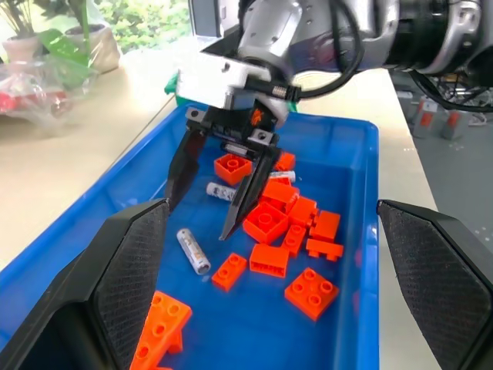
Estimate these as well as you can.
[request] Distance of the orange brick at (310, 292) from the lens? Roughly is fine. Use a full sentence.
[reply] The orange brick at (310, 292) lies at roughly 0.22 m from the camera.
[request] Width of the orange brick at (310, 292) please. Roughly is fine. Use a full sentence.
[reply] From the image, the width of the orange brick at (310, 292) is estimated at 0.03 m.
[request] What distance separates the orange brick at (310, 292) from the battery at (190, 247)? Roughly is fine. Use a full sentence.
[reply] The orange brick at (310, 292) and the battery at (190, 247) sit about 0.10 m from each other.
